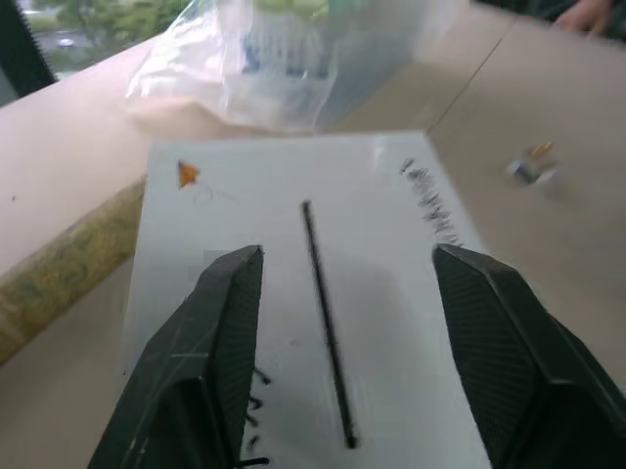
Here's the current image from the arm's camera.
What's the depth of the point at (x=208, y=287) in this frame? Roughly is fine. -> 8 cm.
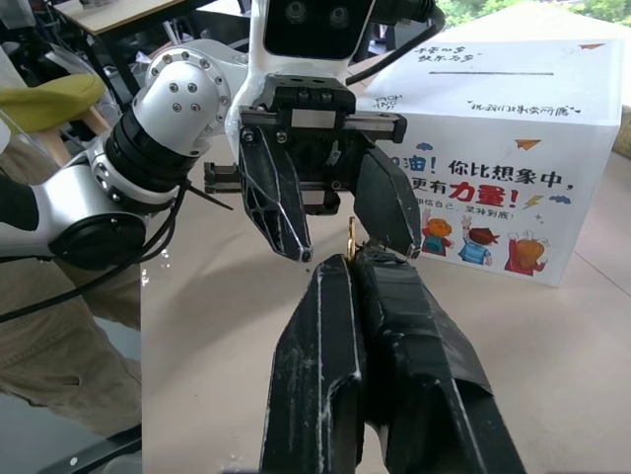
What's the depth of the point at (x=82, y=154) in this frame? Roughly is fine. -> 29 cm.
